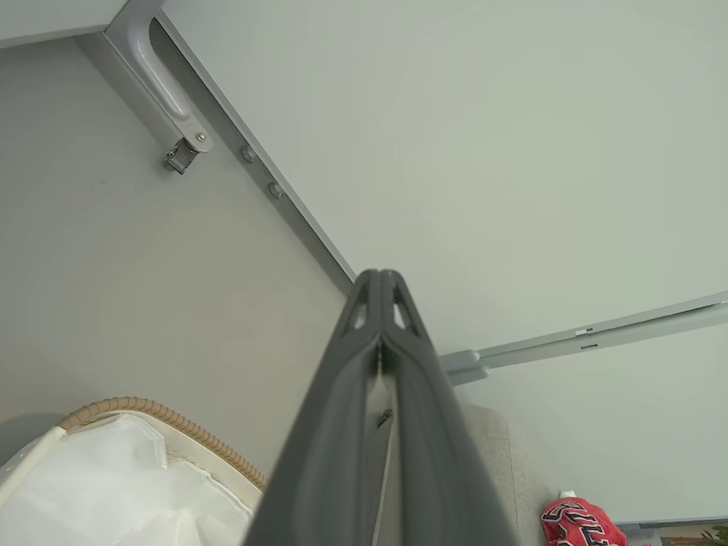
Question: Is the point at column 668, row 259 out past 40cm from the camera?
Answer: yes

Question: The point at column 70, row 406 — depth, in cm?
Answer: 41.6cm

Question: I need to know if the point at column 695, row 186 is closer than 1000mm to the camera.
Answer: yes

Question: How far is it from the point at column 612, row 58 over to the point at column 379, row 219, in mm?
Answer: 470mm

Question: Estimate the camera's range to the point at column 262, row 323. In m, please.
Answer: 0.709m

